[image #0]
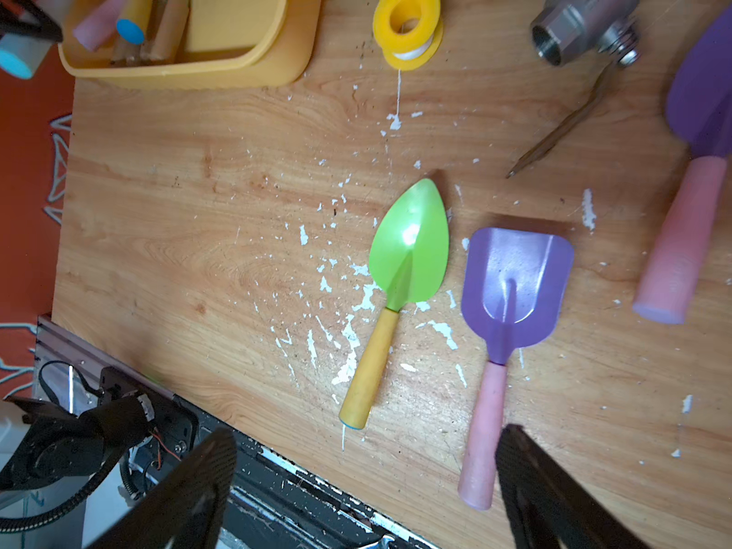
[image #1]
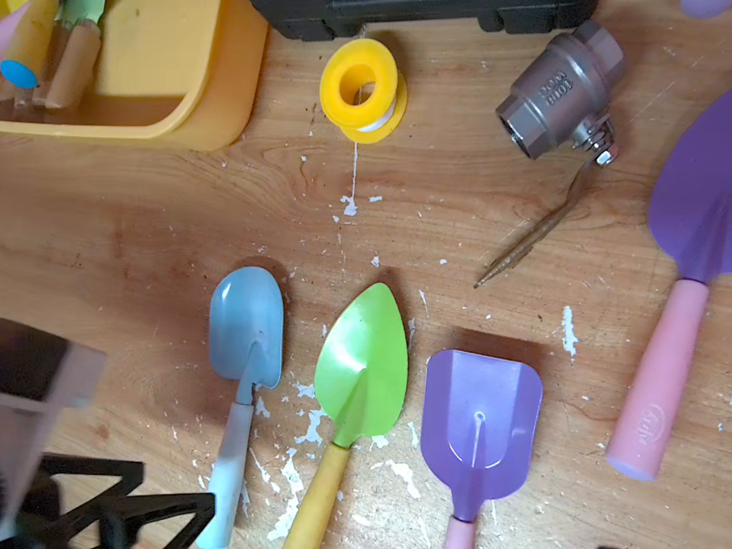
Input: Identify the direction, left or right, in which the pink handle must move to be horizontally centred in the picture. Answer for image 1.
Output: Left.
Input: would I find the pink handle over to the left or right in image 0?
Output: Right.
